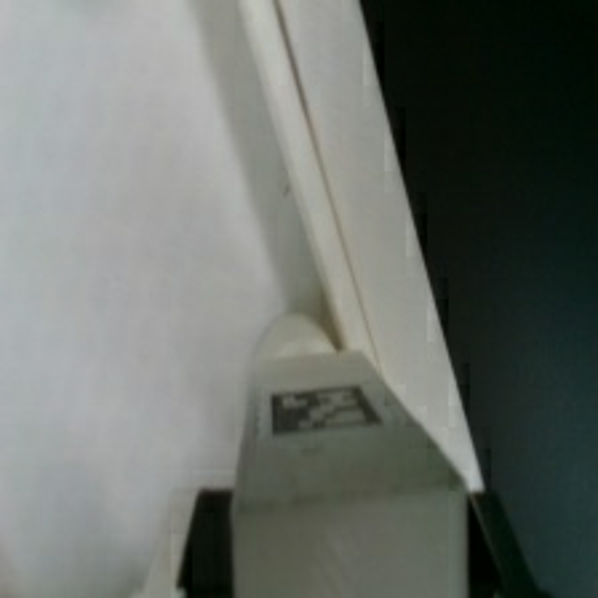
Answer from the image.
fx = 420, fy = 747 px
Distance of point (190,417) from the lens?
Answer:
15.2 centimetres
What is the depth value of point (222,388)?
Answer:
15.3 centimetres
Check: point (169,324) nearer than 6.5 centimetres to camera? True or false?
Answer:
false
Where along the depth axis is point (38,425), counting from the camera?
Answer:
14.5 centimetres
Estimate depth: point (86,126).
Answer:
13.9 centimetres
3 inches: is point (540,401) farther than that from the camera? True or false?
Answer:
true
